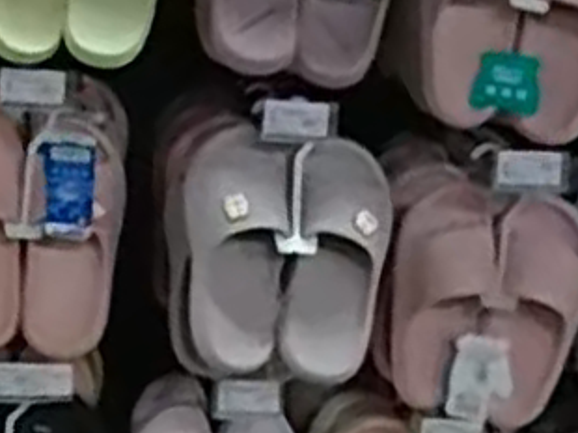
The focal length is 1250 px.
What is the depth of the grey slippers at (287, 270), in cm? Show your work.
Edges: (250, 121), (250, 377)
Actual size ≈ 27.7 cm
Size in the image = 377 − 121 = 256 px
Distance from the camera = focal length × actual size ÷ size in the image = 1250 × 27.7 ÷ 256 = 135.3 cm
